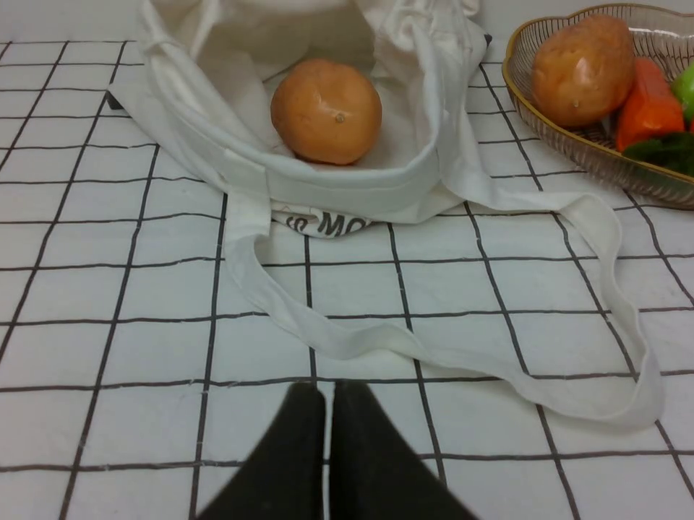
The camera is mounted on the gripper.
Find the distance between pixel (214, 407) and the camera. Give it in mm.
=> 277 mm.
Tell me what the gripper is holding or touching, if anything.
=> The gripper doesn't appear to be holding anything.
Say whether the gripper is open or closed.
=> The gripper looks closed, with its two dark fingers together.
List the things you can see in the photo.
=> A white cloth bag with a round orange-brown item in it, and a gold-rimmed bowl of produce-like items, sit on a white surface with a black grid, with dark gripper fingers in front.
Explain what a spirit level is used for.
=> A spirit level is used to check whether a surface is perfectly horizontal or vertical.
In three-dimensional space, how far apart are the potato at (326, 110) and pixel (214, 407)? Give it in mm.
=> 177 mm.
